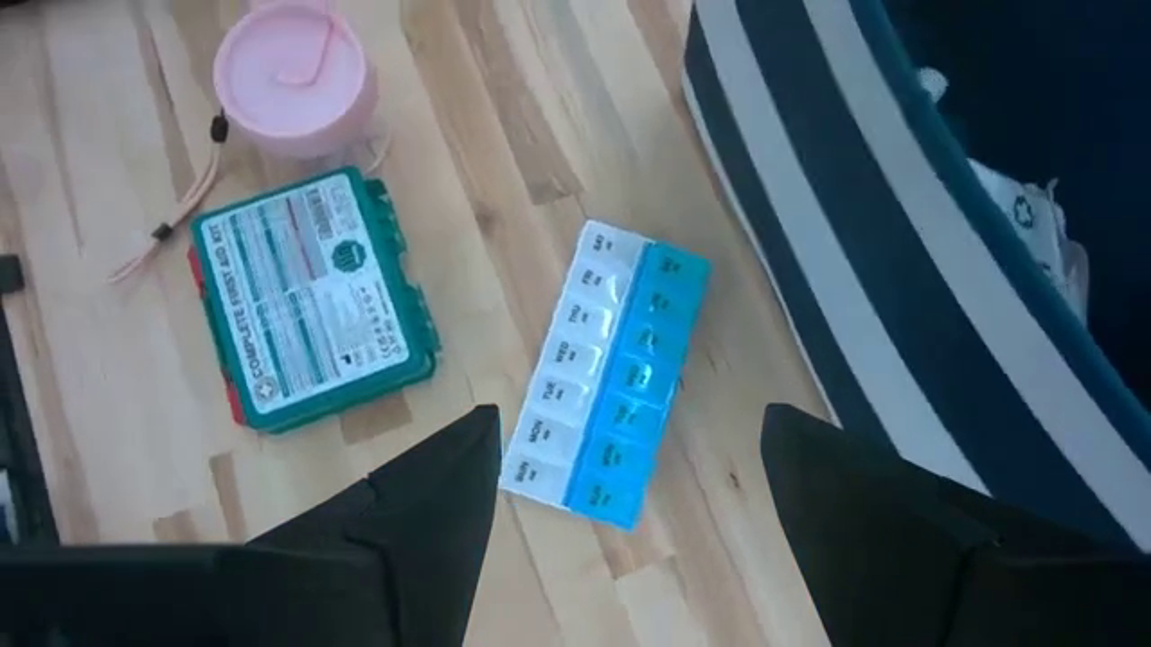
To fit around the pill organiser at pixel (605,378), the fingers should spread nine centimetres.
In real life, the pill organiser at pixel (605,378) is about eighteen centimetres long.
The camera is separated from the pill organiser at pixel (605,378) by thirty-eight centimetres.
